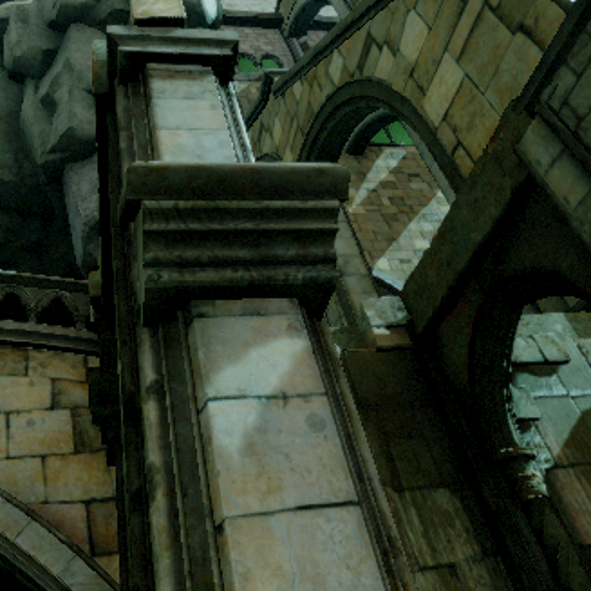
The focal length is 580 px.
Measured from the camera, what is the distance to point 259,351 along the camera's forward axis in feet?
7.55

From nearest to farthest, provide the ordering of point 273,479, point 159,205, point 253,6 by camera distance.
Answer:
point 273,479 < point 159,205 < point 253,6

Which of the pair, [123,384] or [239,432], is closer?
[239,432]

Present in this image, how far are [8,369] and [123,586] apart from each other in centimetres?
362

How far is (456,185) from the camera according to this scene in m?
7.29

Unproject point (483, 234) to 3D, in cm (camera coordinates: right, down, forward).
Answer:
(196, -65, 671)

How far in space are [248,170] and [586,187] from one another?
4.02 m

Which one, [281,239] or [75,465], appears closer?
[281,239]

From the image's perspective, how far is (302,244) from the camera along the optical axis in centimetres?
250

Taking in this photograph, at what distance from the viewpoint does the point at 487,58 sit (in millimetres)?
6678

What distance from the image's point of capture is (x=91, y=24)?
19.9 metres

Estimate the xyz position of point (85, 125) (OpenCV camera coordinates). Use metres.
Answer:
(-6.61, -5.31, 17.43)

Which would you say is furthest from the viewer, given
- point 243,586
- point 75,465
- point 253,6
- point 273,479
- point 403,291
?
point 253,6

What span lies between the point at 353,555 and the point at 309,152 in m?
10.7

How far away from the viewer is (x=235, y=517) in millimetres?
1843

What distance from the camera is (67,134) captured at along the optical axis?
17237mm

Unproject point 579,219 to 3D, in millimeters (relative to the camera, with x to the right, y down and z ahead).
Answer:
(2376, -641, 5485)

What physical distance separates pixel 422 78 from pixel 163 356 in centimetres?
663

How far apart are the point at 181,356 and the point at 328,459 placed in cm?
72

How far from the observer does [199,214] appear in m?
2.30

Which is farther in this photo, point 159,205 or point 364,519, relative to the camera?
point 159,205

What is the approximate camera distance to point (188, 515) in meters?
1.95

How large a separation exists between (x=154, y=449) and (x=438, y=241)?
235 inches
